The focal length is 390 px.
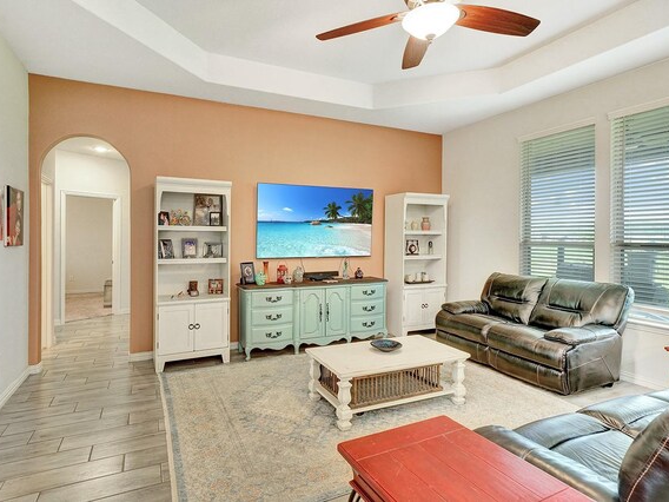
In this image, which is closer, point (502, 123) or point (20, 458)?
point (20, 458)

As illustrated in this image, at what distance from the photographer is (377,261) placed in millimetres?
5629

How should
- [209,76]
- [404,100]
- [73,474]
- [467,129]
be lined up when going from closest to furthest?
[73,474]
[209,76]
[404,100]
[467,129]

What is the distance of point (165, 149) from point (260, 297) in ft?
6.51

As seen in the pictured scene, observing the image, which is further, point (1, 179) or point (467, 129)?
point (467, 129)

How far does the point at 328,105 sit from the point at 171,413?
12.1ft

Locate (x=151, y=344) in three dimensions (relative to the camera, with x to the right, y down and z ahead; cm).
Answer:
(-204, 104, 426)

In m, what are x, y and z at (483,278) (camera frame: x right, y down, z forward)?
(2.07, 0.39, 5.46)

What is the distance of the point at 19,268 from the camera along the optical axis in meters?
3.49

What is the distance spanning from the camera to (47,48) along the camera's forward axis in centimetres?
321

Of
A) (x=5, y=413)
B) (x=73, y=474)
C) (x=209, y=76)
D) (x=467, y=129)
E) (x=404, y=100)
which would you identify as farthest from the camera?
(x=467, y=129)

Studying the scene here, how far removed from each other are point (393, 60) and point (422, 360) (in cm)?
308

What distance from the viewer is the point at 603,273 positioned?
13.3 feet

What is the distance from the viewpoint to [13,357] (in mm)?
3336

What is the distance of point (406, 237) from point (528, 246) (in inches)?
63.6

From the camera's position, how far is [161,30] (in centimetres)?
336

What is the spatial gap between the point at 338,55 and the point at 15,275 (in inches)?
147

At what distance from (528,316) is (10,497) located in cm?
439

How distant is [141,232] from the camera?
4223 millimetres

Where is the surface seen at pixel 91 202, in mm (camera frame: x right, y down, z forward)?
(-5970, -1198, 9352)

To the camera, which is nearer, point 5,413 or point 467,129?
point 5,413

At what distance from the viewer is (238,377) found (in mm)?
3725

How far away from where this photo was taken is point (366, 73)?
450cm
